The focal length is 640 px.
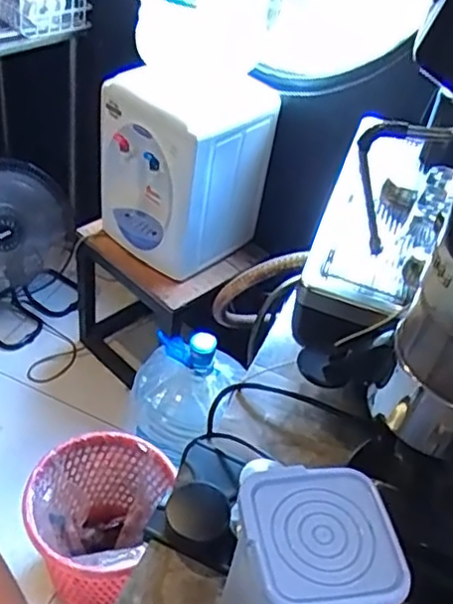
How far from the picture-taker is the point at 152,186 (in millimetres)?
1502

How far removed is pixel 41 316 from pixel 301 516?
1.71 metres

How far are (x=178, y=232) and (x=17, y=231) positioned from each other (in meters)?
0.53

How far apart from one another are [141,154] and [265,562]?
1140mm

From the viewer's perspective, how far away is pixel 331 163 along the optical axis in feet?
4.92

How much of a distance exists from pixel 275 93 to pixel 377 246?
88.2 cm

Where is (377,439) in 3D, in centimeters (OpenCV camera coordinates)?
(16.5, 15.2, 71.2)

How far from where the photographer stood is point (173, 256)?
5.205 ft

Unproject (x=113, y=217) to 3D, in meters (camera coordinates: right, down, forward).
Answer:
(-0.293, -0.220, 1.669)

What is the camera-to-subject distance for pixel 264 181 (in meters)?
1.69

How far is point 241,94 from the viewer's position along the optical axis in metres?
1.46

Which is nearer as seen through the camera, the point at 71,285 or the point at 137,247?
the point at 137,247

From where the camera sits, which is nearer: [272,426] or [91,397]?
[272,426]

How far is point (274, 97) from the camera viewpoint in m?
1.46

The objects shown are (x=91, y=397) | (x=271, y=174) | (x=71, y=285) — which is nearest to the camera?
(x=271, y=174)

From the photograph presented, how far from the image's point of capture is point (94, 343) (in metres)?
1.99

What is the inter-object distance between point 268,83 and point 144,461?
0.89 metres

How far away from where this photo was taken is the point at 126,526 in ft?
4.67

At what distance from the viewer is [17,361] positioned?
6.236 ft

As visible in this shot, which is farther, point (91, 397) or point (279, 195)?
point (91, 397)

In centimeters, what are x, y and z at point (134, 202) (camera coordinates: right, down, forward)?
(-22.8, -24.6, 159.4)

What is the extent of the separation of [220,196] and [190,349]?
37.8 centimetres

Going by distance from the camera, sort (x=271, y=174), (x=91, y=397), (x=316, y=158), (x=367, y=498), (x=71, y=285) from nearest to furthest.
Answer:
(x=367, y=498), (x=316, y=158), (x=271, y=174), (x=91, y=397), (x=71, y=285)
